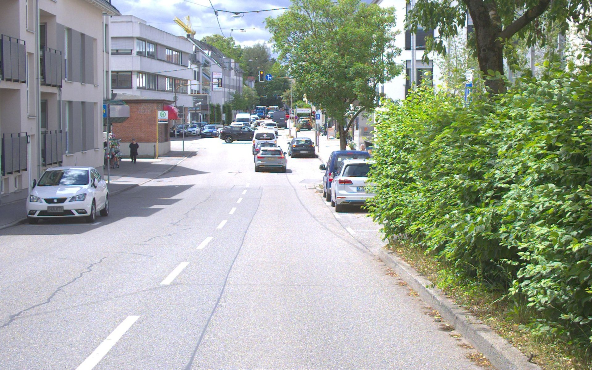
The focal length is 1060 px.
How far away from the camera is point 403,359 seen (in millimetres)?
8283

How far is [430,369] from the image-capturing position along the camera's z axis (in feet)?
25.8

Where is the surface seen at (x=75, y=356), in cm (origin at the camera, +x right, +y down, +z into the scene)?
(-169, 135, 818)

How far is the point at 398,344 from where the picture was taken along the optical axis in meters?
8.88

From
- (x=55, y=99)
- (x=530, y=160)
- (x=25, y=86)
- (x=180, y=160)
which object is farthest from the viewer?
(x=180, y=160)

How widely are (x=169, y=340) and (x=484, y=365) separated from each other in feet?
8.80

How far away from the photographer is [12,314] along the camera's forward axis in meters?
10.4

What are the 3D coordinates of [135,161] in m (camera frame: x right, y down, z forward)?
(-10.34, -1.30, 68.76)

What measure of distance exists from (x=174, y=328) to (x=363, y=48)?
34051 millimetres

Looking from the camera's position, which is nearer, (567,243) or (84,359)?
(567,243)

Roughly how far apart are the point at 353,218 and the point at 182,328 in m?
19.1

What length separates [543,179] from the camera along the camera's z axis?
679 cm

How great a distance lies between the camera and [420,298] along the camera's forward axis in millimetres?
11912

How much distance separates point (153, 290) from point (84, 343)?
3654mm

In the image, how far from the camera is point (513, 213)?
25.1ft

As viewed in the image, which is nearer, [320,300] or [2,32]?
[320,300]

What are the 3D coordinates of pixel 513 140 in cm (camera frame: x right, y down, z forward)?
(152, -28, 730)

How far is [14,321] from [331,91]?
3337 centimetres

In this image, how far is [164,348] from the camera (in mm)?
8603

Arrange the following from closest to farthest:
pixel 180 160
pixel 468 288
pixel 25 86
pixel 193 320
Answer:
pixel 193 320 < pixel 468 288 < pixel 25 86 < pixel 180 160

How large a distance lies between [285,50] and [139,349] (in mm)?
37842

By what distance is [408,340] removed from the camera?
910 cm

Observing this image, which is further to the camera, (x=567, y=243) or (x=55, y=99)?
(x=55, y=99)
